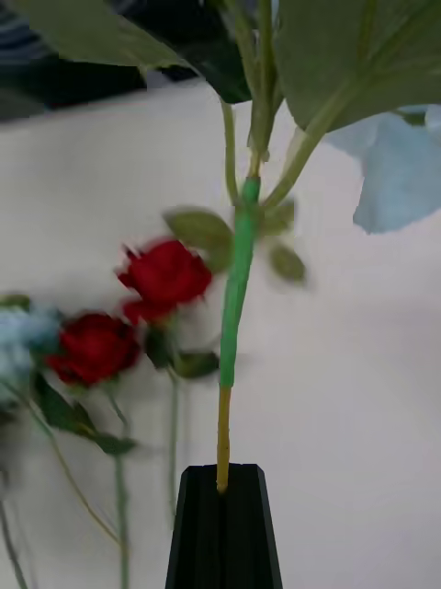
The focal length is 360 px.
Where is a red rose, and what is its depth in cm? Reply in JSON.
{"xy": [163, 277], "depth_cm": 32.4}
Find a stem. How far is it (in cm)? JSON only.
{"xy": [121, 493], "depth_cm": 38.6}
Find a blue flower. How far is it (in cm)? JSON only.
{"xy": [401, 172], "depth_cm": 34.3}
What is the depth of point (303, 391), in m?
0.350
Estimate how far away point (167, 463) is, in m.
0.377
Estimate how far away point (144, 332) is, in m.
0.390
